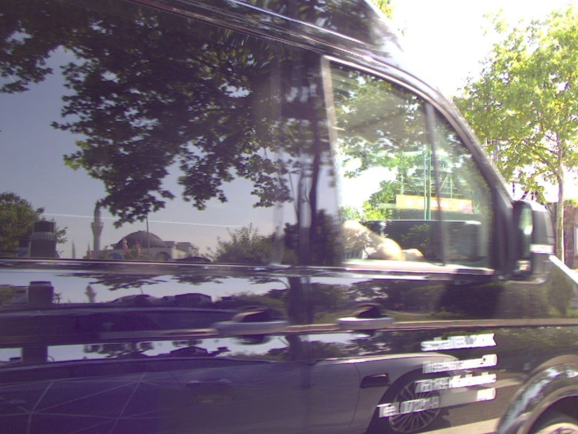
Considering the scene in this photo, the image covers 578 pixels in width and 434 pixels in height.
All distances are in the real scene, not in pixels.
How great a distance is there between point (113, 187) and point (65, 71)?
1.03ft

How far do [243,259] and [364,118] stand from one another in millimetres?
1351

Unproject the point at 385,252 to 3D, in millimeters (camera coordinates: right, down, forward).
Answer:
(359, 128, 1973)

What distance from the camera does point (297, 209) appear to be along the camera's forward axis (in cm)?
170

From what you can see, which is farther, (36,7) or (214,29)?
(214,29)

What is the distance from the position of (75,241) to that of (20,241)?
0.13m

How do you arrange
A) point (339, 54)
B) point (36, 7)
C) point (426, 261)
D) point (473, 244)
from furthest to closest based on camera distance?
point (473, 244) > point (426, 261) > point (339, 54) > point (36, 7)

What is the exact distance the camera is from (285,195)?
66.0 inches

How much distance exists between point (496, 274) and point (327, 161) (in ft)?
2.65

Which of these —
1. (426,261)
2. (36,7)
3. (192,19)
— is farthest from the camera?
(426,261)

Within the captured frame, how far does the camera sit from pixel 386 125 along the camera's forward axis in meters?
2.58

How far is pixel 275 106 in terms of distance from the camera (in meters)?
1.64

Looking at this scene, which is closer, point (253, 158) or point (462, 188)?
point (253, 158)

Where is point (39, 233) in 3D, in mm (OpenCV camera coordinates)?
(-648, 41, 1360)

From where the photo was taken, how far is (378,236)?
205 cm

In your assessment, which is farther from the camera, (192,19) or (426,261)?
(426,261)

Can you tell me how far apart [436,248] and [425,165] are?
1.22ft

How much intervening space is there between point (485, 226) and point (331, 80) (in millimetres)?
901

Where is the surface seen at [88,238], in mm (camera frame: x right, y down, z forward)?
(-538, 56, 1410)

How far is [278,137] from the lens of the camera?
1641 millimetres

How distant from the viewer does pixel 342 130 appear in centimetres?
286

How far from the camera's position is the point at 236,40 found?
65.9 inches

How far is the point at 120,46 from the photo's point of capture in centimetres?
147
